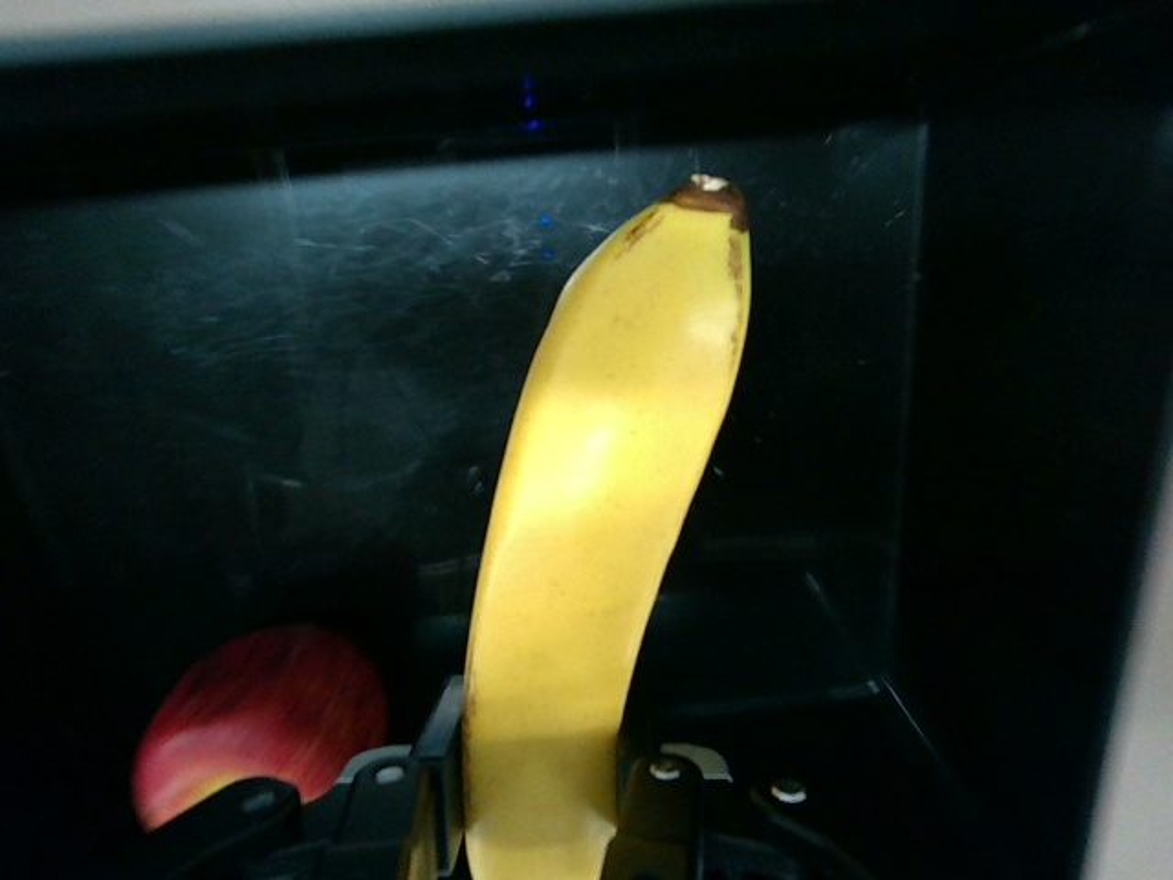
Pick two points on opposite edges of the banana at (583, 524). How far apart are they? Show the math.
Physical span ≈ 3.0 cm
Edge pixels: (493, 500), (674, 549)
Span in pixels = √((674 - 493)² + (549 - 500)²) = 188 px
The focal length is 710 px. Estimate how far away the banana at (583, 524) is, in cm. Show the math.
Depth = focal length × physical span / span in pixels = 710 × 3.0 / 188 = 11.3 cm
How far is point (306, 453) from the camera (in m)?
0.237
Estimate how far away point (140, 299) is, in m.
0.216
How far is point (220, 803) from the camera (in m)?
0.108
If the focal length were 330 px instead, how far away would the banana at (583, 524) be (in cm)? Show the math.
Depth = focal length × physical span / span in pixels = 330 × 3.0 / 188 = 5.3 cm
